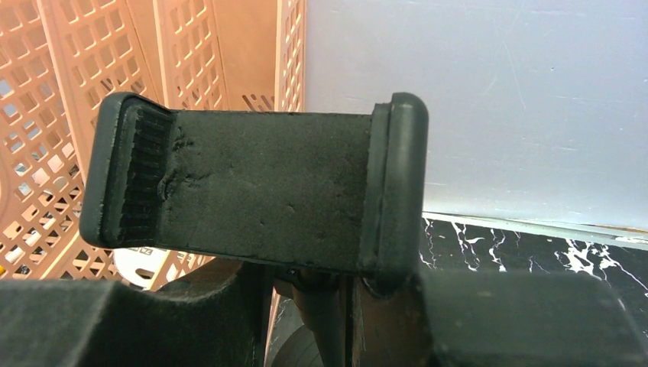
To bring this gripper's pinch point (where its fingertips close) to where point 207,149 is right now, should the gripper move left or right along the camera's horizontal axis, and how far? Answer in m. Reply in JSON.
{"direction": "left", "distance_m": 0.020}

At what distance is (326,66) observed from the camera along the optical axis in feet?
1.08

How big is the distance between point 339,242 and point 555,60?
336 millimetres

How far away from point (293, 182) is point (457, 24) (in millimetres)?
286

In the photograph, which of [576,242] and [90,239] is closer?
[90,239]

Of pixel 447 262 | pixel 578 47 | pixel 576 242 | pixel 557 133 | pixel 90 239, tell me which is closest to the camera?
pixel 90 239

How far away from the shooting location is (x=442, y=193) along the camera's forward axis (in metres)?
0.42

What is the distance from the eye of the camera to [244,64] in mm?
321

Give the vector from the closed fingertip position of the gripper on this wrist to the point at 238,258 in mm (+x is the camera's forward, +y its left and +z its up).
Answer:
(-74, 12, 2)

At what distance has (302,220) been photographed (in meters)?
0.07

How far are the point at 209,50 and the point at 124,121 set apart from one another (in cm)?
25.2

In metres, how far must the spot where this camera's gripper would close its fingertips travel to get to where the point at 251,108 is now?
0.24

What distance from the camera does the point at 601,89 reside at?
0.31 meters

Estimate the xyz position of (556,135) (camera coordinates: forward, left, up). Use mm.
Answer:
(353, -250, 55)

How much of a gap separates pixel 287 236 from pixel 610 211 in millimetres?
497

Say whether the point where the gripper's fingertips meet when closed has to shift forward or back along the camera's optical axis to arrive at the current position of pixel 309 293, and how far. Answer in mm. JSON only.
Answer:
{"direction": "back", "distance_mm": 47}

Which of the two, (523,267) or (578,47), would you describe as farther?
(523,267)

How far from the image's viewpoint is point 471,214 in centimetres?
42.4

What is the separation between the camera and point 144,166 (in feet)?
0.25

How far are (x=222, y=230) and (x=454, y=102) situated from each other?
1.058 feet

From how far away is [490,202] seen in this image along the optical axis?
41.9cm

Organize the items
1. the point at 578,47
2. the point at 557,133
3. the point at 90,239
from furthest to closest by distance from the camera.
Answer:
the point at 557,133
the point at 578,47
the point at 90,239

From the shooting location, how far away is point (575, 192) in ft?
1.30

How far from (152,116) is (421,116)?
0.06 metres

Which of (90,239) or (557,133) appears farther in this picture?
(557,133)

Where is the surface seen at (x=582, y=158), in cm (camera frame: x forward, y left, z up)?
(36.8, -28.9, 3.2)

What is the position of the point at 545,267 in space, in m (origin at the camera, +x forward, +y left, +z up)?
(0.372, -0.251, -0.092)
